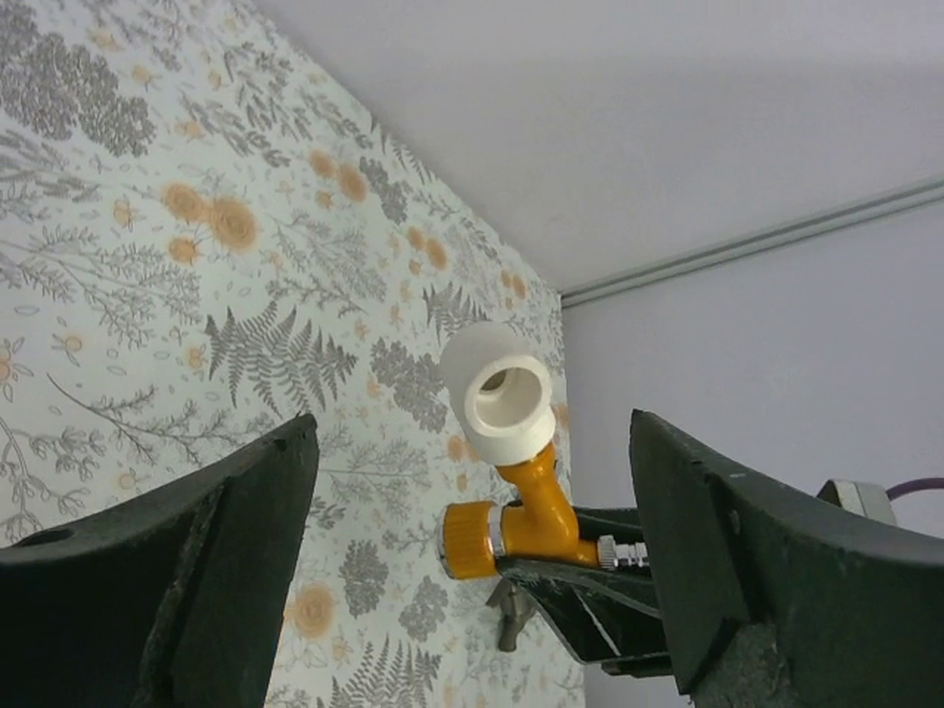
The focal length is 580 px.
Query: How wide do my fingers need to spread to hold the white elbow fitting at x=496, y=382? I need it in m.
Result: Roughly 0.038 metres.
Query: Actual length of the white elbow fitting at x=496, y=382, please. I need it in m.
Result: Probably 0.060 metres.
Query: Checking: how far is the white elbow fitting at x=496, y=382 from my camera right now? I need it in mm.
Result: 220 millimetres.
